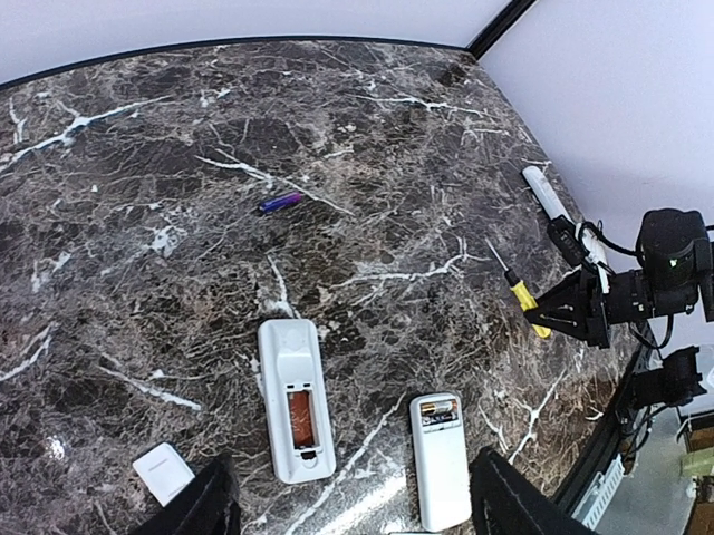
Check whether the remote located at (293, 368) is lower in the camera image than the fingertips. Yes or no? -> No.
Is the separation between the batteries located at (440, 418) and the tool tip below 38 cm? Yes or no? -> Yes.
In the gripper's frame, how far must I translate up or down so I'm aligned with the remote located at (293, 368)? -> Down 10.1 cm.
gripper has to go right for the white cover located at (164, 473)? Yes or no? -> No.
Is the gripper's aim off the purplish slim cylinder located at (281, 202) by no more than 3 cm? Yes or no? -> No.
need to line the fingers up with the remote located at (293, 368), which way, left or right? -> left
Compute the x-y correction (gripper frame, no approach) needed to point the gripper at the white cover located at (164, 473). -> Left 13.7 cm / down 14.4 cm.
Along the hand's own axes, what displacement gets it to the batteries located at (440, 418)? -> Right 8.4 cm / down 17.9 cm / forward 18.9 cm.
